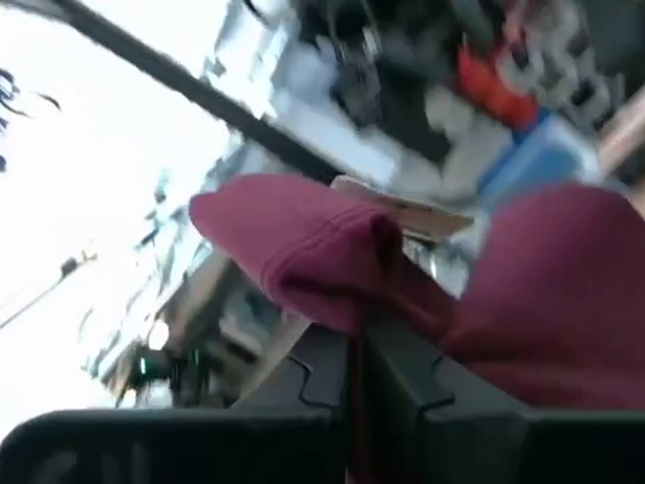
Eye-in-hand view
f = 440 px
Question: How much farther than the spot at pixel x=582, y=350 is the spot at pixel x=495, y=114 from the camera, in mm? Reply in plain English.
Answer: 2527 millimeters farther.

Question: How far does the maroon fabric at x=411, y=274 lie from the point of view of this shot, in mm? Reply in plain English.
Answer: The maroon fabric at x=411, y=274 sits about 115 millimeters away.

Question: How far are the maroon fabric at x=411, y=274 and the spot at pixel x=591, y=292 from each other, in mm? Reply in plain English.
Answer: It's about 56 millimeters.

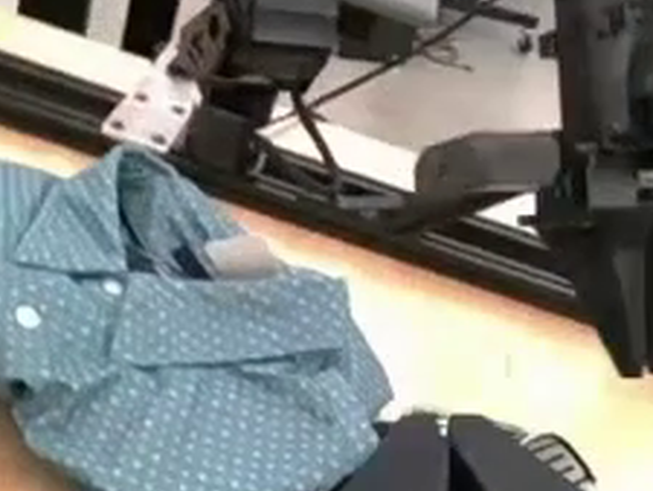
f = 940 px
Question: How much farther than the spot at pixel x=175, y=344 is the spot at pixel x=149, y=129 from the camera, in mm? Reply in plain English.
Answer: 224 millimeters farther.

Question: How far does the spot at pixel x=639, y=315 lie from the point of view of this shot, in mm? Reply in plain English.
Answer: The spot at pixel x=639, y=315 sits about 373 millimeters away.

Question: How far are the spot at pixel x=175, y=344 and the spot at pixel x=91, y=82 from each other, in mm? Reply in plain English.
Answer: It's about 347 millimeters.

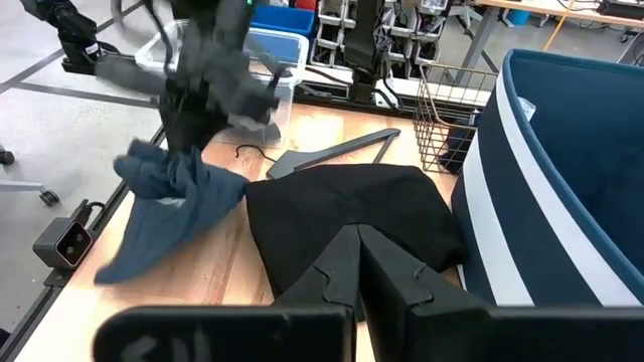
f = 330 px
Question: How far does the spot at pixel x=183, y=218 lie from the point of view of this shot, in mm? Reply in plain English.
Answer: The spot at pixel x=183, y=218 sits about 402 millimeters away.

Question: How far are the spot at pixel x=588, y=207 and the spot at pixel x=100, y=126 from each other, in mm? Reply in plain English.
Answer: It's about 2204 millimeters.

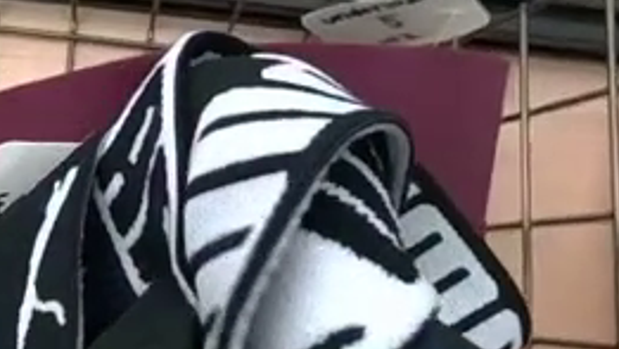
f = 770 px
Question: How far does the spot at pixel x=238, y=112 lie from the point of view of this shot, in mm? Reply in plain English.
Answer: The spot at pixel x=238, y=112 sits about 104 millimeters away.

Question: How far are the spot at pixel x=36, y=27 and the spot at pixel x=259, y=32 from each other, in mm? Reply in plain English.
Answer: It's about 75 millimeters.

